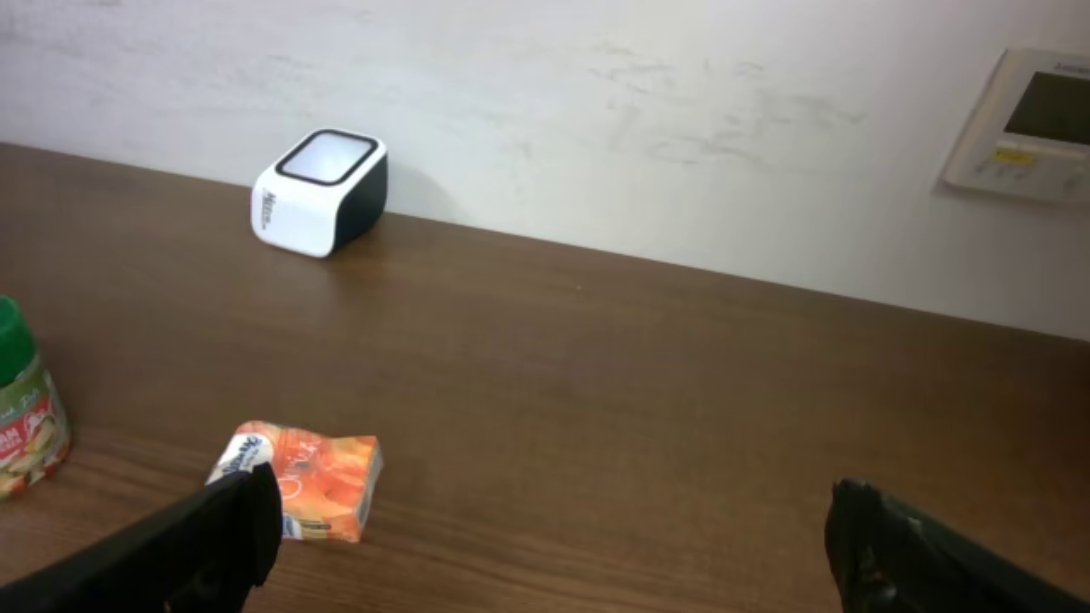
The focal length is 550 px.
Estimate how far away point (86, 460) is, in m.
0.291
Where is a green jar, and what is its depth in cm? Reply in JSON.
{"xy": [36, 436], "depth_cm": 26.7}
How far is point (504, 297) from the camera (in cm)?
50.5
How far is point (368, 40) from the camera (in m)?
0.556
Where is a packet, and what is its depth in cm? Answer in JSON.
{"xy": [327, 467], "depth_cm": 27.5}
